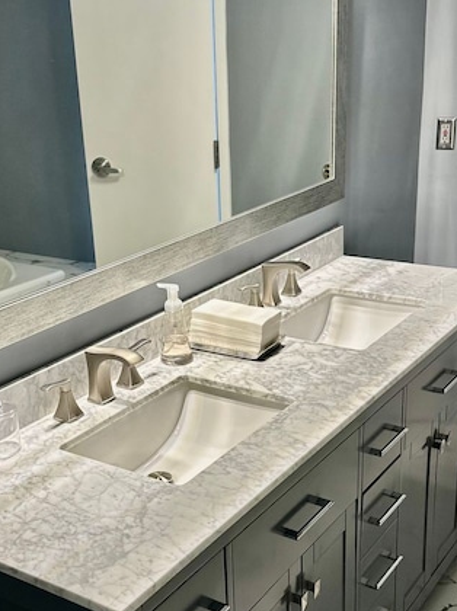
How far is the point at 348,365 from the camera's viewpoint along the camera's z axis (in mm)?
1971

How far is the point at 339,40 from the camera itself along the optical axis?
265 centimetres

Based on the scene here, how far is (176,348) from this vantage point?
2003 mm

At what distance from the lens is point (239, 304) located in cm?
209

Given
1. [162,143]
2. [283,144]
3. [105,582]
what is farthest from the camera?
[283,144]

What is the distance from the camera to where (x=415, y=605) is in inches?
90.5

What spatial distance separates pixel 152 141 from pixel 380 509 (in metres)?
0.96

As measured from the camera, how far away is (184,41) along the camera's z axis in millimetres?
2099

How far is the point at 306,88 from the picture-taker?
8.44 feet

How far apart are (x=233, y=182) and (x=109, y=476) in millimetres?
993

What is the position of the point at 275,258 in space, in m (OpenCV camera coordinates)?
(0.13, -0.13, 2.55)

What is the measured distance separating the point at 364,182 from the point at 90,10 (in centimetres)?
136

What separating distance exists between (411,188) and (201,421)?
1724 mm

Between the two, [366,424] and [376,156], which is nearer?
[366,424]

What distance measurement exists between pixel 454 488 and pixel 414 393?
53 cm

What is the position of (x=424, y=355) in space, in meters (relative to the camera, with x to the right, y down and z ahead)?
(0.44, 0.11, 2.05)

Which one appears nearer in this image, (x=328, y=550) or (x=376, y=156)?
(x=328, y=550)

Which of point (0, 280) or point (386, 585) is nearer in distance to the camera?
point (0, 280)

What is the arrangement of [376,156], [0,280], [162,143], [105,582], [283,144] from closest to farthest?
[105,582], [0,280], [162,143], [283,144], [376,156]

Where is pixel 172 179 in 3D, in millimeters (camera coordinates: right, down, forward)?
(-129, -286, 2090)

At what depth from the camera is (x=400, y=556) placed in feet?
7.02

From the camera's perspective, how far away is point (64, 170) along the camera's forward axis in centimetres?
180

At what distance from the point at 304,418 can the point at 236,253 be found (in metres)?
0.74
